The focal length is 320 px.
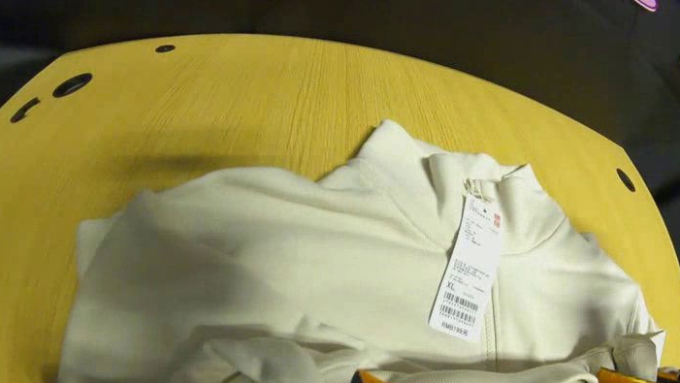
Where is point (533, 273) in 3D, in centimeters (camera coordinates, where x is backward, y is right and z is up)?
(-19.6, 14.8, -6.4)

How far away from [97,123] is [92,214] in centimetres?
11.8

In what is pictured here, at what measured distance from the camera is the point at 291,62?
1.048ft

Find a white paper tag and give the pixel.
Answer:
(468,271)

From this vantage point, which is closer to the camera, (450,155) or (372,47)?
(450,155)

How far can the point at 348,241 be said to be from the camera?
0.17 metres

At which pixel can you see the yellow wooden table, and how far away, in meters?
(193, 104), 0.249 meters

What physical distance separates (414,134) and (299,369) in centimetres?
24.1

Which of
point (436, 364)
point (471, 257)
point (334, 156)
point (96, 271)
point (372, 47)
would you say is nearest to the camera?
point (96, 271)

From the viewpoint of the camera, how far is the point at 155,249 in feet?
0.45

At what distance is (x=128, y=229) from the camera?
13.9 cm

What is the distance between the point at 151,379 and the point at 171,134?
20.3 centimetres

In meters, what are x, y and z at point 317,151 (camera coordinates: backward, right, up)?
(-0.238, -0.017, 0.035)

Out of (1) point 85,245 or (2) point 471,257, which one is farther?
(2) point 471,257

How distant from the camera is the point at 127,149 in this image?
8.10 inches

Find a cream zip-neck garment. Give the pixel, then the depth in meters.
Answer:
[309, 260], 0.161 meters

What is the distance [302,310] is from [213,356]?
0.05 meters

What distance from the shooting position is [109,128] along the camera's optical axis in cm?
21.6

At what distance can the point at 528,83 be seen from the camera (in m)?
0.38

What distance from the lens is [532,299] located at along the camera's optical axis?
182 mm
